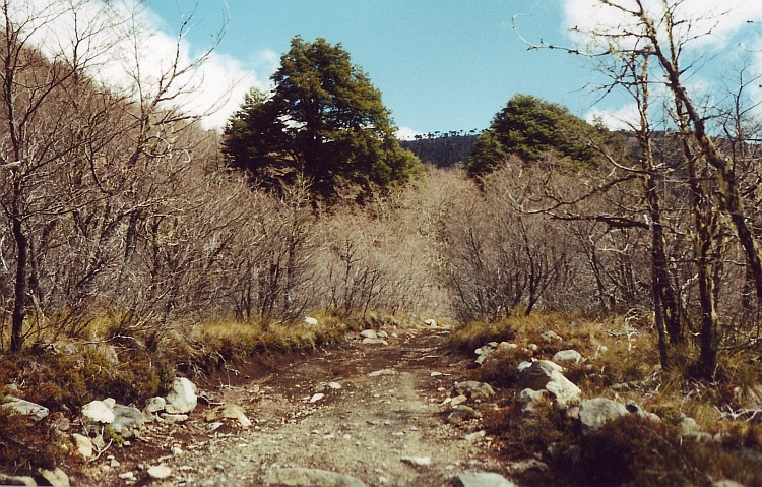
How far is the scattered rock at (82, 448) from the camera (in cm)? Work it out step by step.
Endpoints: (78, 433), (87, 459)
Actual span ≈ 25.1 cm
Span in pixels = sqrt((87 - 78)^2 + (459 - 433)^2) = 28 px
Focal length ≈ 510 px
Distance from the camera = focal length * actual span / span in pixels = 510 * 25.1 / 28 = 457.2 cm
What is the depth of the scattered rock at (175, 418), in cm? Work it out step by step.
Endpoints: (159, 415), (188, 417)
Actual span ≈ 35.0 cm
Span in pixels = sqrt((188 - 159)^2 + (417 - 415)^2) = 29 px
Distance from the camera = focal length * actual span / span in pixels = 510 * 35.0 / 29 = 615.5 cm
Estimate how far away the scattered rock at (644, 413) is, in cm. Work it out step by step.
Endpoints: (625, 403), (659, 423)
Actual span ≈ 36.2 cm
Span in pixels = sqrt((659 - 625)^2 + (423 - 403)^2) = 39 px
Distance from the camera = focal length * actual span / span in pixels = 510 * 36.2 / 39 = 473.4 cm
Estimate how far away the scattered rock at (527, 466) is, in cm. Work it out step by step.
Endpoints: (506, 467), (546, 464)
Actual span ≈ 35.3 cm
Span in pixels = sqrt((546 - 506)^2 + (467 - 464)^2) = 40 px
Distance from the camera = focal length * actual span / span in pixels = 510 * 35.3 / 40 = 450.1 cm
